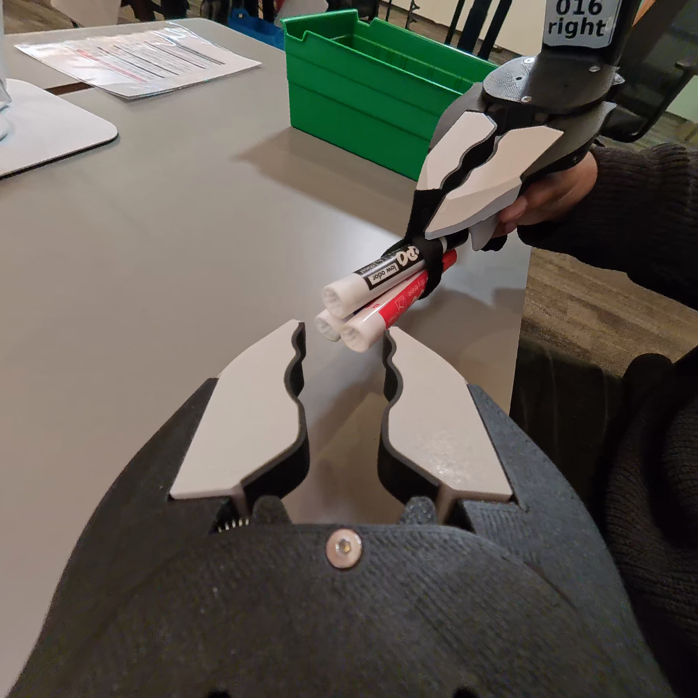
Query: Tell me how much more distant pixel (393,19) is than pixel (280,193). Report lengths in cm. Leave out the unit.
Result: 370.7
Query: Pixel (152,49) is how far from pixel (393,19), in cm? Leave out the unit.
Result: 547.5
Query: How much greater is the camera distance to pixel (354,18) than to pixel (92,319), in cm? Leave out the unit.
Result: 24.8
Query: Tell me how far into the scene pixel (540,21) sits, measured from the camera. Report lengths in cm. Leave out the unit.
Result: 401.6
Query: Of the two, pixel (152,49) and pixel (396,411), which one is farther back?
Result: pixel (152,49)
